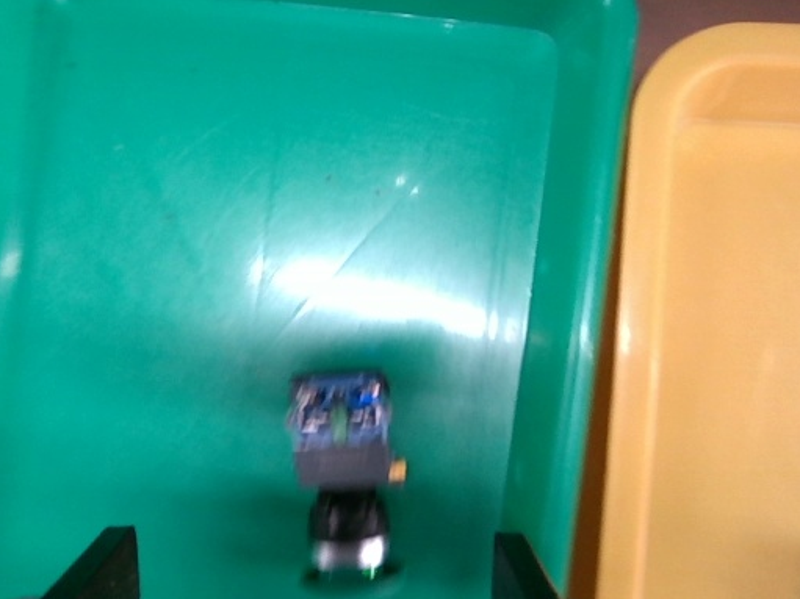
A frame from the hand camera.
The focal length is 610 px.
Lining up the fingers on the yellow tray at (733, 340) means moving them 16 centimetres to the right and 5 centimetres up.
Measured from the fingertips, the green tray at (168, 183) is 16 centimetres away.
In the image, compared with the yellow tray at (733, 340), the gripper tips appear lower.
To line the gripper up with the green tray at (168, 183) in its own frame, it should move 7 centimetres to the left and 11 centimetres up.
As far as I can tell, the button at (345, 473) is 21 centimetres from the camera.
